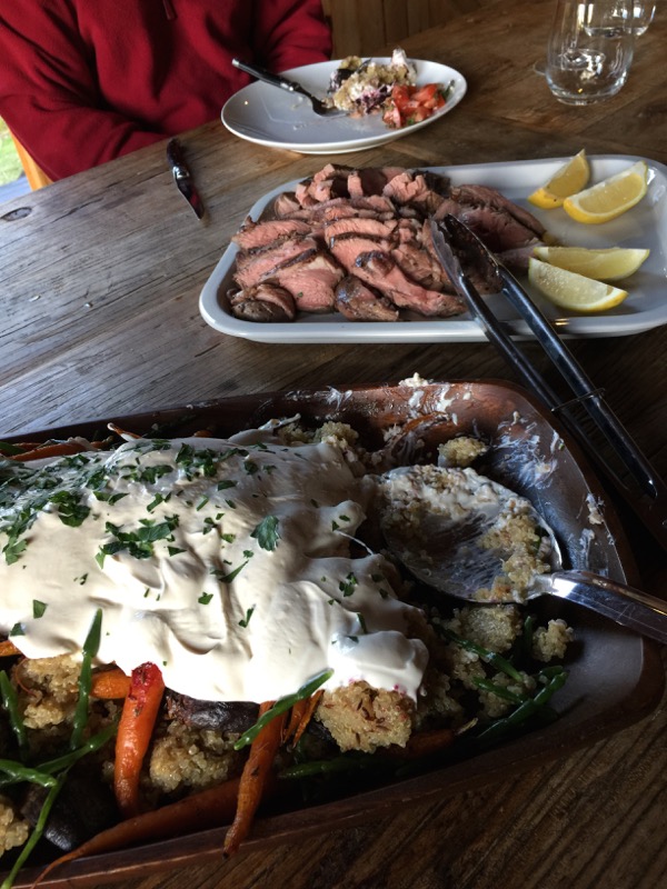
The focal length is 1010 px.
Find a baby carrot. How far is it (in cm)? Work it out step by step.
Location: (255, 779)
Opposite edges: (228, 857), (271, 702)
Span in pixels = sqrt((271 - 228)^2 + (857 - 702)^2) = 161 px
Physical span ≈ 7.6 cm
Depth = focal length * physical span / span in pixels = 1010 * 7.6 / 161 = 47.7 cm
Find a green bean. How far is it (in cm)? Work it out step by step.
Location: (86, 680)
Opposite edges: (75, 749), (98, 608)
Span in pixels = sqrt((98 - 75)^2 + (749 - 608)^2) = 143 px
Physical span ≈ 7.2 cm
Depth = focal length * physical span / span in pixels = 1010 * 7.2 / 143 = 50.9 cm
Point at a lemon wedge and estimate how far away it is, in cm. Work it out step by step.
Location: (595, 260)
Opposite edges: (533, 255), (644, 261)
Span in pixels = sqrt((644 - 533)^2 + (261 - 255)^2) = 111 px
Physical span ≈ 8.4 cm
Depth = focal length * physical span / span in pixels = 1010 * 8.4 / 111 = 76.4 cm
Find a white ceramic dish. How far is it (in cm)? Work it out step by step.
Location: (322, 131)
Opposite edges: (222, 122), (465, 93)
Span in pixels = sqrt((465 - 222)^2 + (122 - 93)^2) = 245 px
Physical span ≈ 26.3 cm
Depth = focal length * physical span / span in pixels = 1010 * 26.3 / 245 = 108.4 cm
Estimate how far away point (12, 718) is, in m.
0.501
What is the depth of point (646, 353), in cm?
71.3
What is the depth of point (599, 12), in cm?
101.9
